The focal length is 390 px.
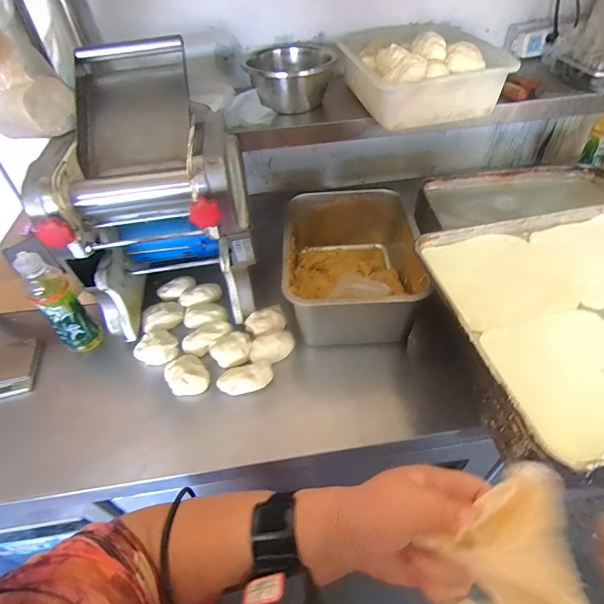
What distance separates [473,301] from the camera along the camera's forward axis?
578 mm

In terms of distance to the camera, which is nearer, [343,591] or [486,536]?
[486,536]

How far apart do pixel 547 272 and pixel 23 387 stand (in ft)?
3.083

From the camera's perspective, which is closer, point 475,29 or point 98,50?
point 98,50

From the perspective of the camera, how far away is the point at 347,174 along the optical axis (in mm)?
1183

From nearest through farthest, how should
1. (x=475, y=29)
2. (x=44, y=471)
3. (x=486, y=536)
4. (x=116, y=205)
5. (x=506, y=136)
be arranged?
1. (x=486, y=536)
2. (x=116, y=205)
3. (x=44, y=471)
4. (x=475, y=29)
5. (x=506, y=136)

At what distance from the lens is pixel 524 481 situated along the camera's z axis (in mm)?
198

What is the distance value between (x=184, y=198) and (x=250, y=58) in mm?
437

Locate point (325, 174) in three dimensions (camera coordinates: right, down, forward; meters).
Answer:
(0.070, -0.387, 1.173)

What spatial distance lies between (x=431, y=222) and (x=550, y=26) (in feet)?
2.037

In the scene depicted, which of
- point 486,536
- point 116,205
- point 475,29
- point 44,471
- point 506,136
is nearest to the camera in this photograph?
point 486,536

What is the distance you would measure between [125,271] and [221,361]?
269 millimetres

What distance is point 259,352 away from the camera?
729 mm

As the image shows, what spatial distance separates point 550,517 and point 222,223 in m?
0.509

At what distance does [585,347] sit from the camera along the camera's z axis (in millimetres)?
519

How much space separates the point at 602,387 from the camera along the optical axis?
1.588 feet

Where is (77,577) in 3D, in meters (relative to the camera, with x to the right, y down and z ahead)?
(-0.147, 0.180, 0.252)

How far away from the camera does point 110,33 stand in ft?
3.038

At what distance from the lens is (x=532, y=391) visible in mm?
493

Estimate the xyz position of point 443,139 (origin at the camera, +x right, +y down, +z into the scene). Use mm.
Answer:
(422, -484, 1150)

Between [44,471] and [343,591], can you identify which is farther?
[343,591]

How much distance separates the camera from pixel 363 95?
2.529 feet

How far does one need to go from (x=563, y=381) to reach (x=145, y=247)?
71.3 cm
